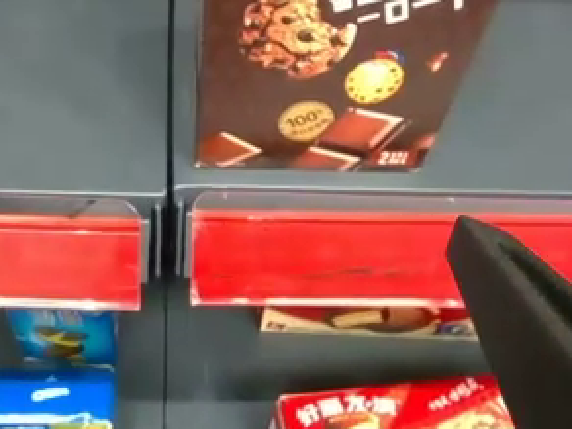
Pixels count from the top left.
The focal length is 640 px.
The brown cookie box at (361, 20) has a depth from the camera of 8.3 in.
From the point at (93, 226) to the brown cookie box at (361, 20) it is 4.7 in.
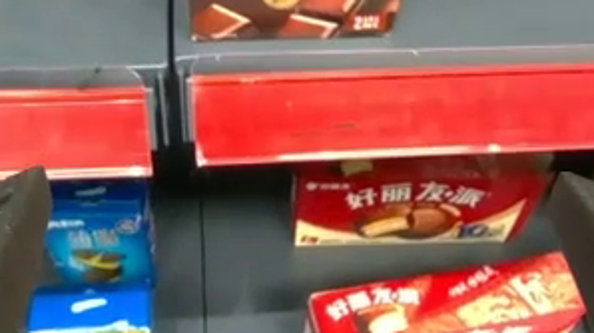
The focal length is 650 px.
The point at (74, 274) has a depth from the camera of 24.8 in.
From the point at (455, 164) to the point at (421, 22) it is 13.5 in.
